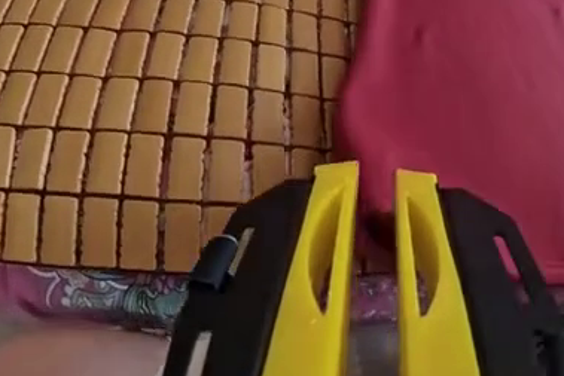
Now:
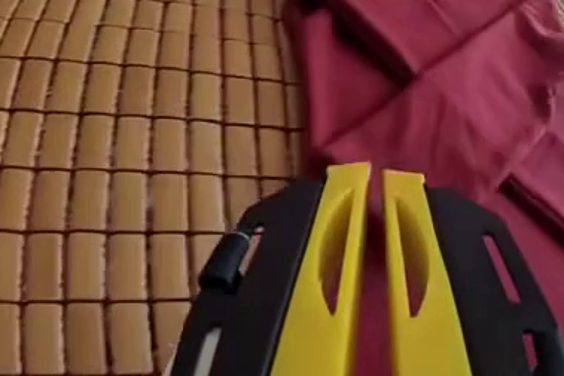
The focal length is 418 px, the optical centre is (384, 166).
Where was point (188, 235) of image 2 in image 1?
[256, 46]
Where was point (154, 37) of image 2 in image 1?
out of view
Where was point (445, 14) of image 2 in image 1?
out of view
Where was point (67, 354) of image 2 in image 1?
[138, 119]
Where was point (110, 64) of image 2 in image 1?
out of view
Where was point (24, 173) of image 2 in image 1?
out of view
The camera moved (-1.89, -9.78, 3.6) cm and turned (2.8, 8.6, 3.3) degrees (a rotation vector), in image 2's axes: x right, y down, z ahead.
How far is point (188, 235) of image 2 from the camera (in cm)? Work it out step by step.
In image 1: (256, 46)
Lens distortion: too large to triangulate
Depth: about 21.3 cm
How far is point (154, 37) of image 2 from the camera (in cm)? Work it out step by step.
In image 1: out of view, so can't triangulate
Depth: about 25.6 cm
